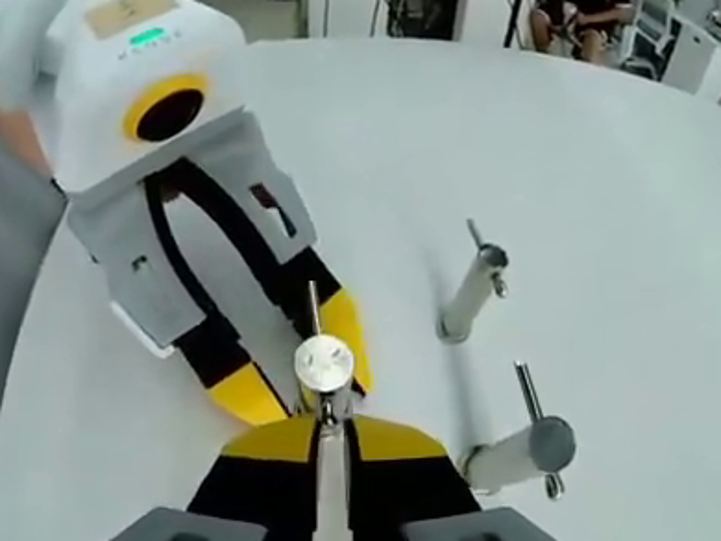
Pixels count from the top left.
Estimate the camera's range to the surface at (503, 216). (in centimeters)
25.8 cm

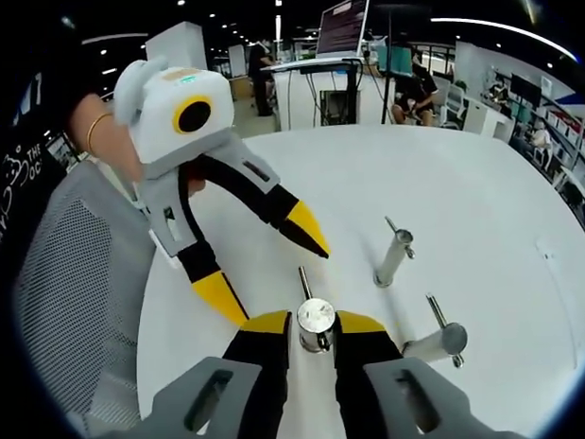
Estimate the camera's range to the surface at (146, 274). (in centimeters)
21.0 cm

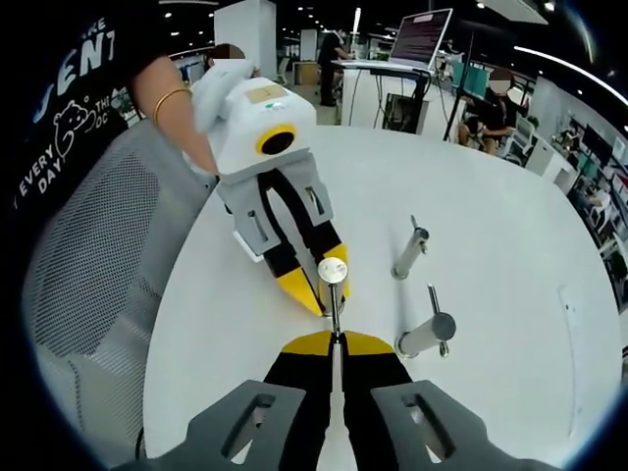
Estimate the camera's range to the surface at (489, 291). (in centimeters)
18.6 cm

